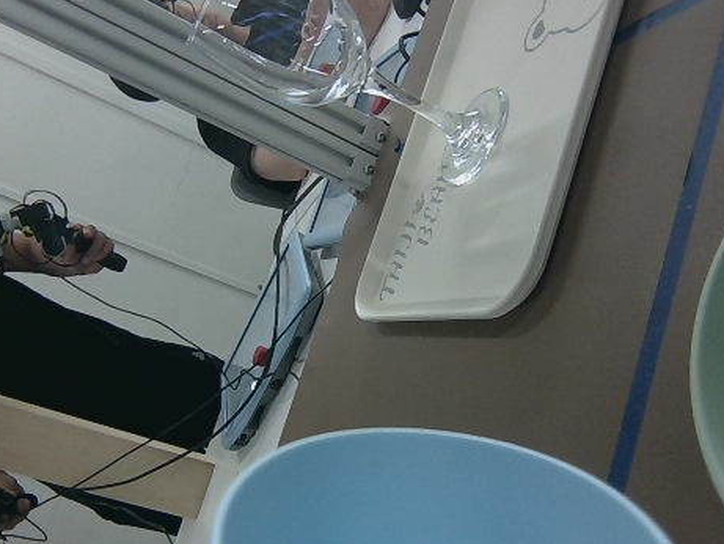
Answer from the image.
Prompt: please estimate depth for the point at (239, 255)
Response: I'd estimate 256.9 centimetres.

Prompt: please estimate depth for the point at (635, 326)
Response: I'd estimate 29.6 centimetres.

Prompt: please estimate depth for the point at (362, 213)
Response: I'd estimate 64.4 centimetres.

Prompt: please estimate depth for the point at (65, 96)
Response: I'd estimate 239.0 centimetres.

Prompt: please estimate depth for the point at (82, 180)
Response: I'd estimate 238.8 centimetres.

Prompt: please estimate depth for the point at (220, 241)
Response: I'd estimate 254.6 centimetres.

